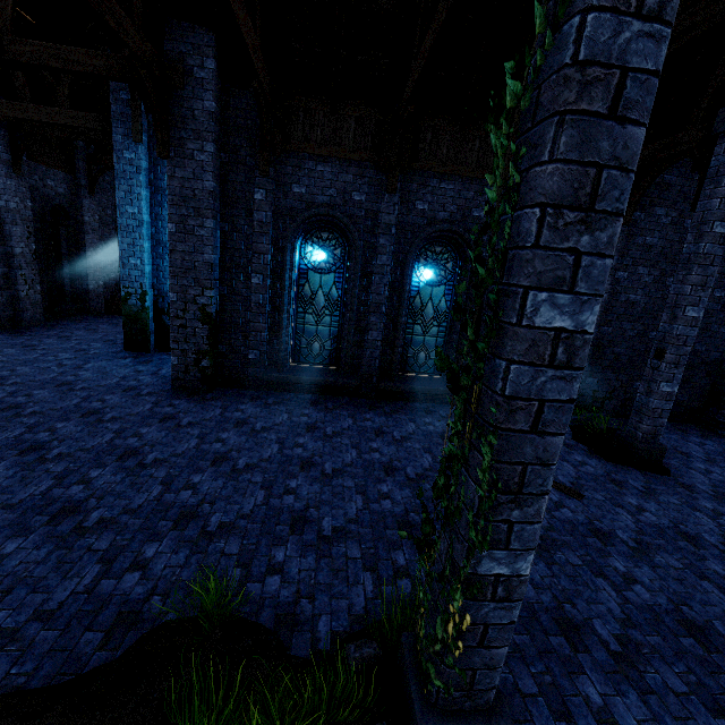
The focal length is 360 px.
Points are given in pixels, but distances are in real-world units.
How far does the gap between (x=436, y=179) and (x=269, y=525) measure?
828cm

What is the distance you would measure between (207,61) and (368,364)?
7426mm

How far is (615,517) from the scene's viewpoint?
5.97m

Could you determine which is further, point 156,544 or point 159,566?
point 156,544

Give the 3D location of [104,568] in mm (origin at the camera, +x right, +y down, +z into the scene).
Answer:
(-2830, 2258, 3980)

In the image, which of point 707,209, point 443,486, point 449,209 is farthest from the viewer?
point 449,209

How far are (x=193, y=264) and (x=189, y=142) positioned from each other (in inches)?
99.9

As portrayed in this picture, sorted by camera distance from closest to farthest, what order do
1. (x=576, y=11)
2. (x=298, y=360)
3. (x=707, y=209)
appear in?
1. (x=576, y=11)
2. (x=707, y=209)
3. (x=298, y=360)

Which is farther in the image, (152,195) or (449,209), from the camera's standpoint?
(152,195)

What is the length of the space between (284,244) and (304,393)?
3.91m

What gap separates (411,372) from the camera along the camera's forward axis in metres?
10.4

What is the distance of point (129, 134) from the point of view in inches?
408

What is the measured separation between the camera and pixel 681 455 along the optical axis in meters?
8.69

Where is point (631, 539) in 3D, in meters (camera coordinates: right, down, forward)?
(4.05, 2.67, 5.45)

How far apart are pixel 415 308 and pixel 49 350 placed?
36.6 feet

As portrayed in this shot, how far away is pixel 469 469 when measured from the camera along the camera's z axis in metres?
2.31

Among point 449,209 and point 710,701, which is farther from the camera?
point 449,209

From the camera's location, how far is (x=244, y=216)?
8.67 m

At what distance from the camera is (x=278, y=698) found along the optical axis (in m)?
2.84

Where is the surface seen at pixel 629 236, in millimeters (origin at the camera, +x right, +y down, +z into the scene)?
(7003, -3316, 9516)

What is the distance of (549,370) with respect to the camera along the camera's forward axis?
6.46 feet

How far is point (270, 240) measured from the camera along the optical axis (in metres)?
8.81

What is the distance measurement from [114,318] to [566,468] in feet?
60.8
